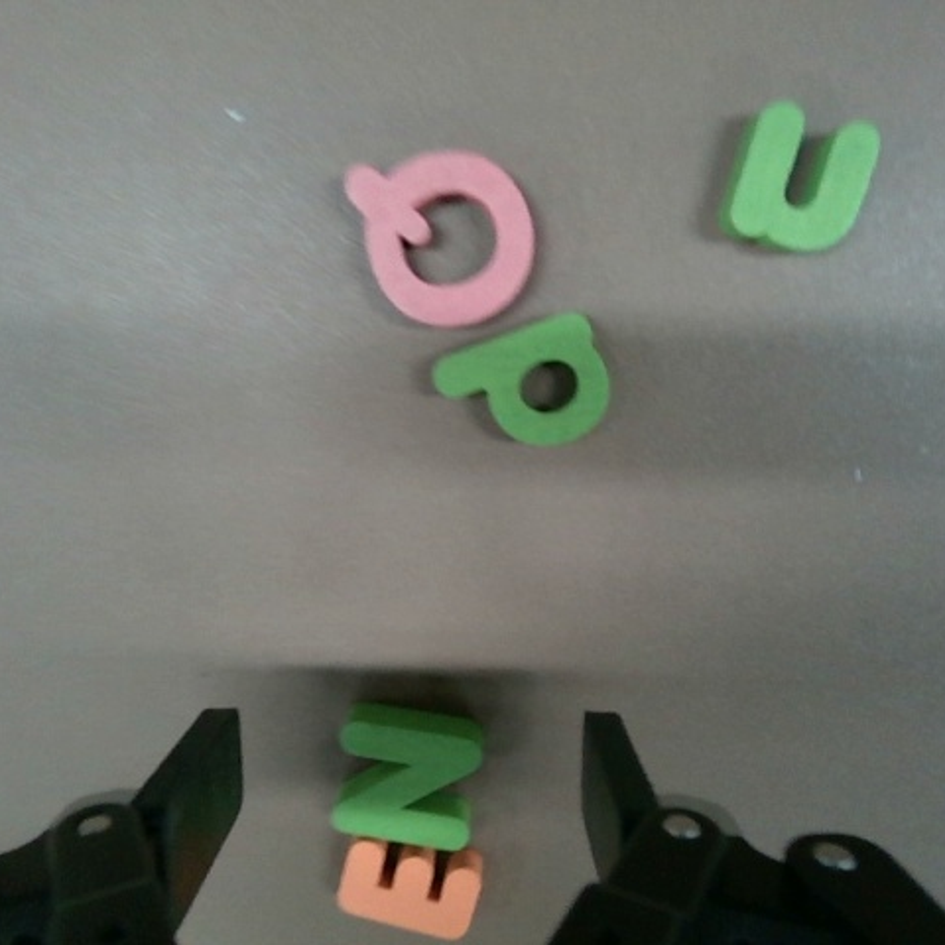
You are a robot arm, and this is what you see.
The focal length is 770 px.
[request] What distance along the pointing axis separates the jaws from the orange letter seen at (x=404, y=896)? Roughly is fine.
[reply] 11 mm
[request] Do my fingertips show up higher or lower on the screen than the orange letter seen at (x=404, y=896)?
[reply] higher
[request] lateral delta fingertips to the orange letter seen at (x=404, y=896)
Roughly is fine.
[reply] left: 2 mm
